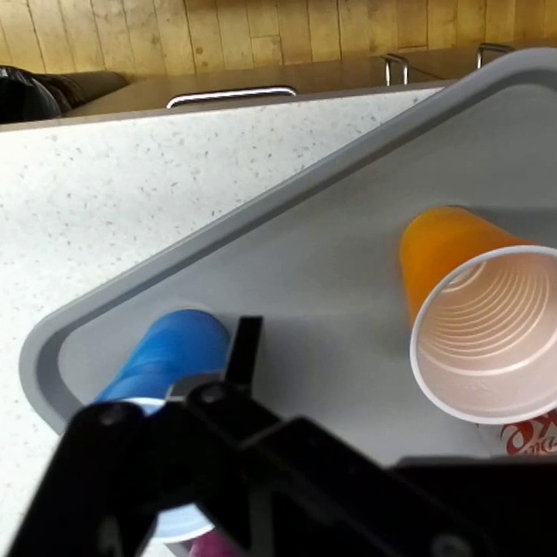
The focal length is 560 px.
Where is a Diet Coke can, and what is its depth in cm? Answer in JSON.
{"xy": [548, 435], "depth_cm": 32.4}
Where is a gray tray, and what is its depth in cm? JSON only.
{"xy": [513, 148], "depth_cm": 34.4}
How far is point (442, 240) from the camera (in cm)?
29.1
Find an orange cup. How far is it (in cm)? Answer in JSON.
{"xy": [496, 287], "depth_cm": 34.9}
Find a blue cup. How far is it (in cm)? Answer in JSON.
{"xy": [183, 346], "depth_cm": 32.5}
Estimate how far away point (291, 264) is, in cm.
36.7
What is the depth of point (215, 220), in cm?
35.5
